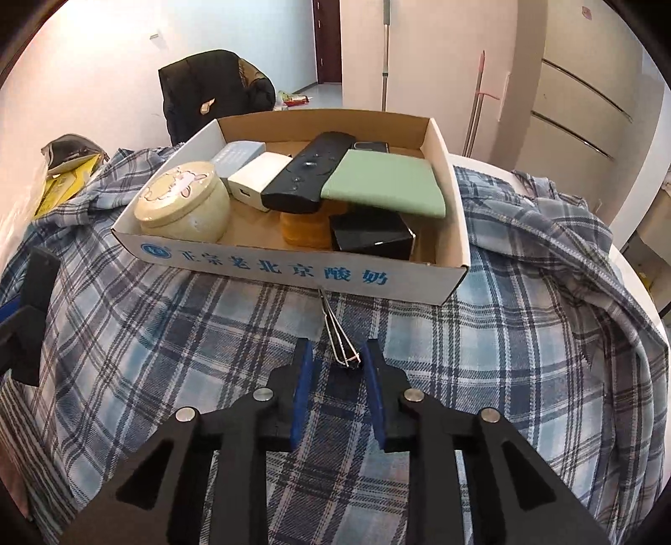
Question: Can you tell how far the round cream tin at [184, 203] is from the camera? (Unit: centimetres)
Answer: approx. 13.5cm

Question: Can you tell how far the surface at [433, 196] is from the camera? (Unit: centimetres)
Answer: approx. 13.6cm

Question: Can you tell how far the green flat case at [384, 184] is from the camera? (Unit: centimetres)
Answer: approx. 14.6cm

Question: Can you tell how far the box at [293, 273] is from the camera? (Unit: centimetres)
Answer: approx. 13.5cm

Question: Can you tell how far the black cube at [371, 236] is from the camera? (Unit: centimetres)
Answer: approx. 13.1cm

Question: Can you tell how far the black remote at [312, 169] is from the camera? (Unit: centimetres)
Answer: approx. 16.3cm

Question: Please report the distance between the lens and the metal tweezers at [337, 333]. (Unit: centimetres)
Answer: approx. 13.4cm

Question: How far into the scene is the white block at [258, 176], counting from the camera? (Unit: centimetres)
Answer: approx. 18.3cm

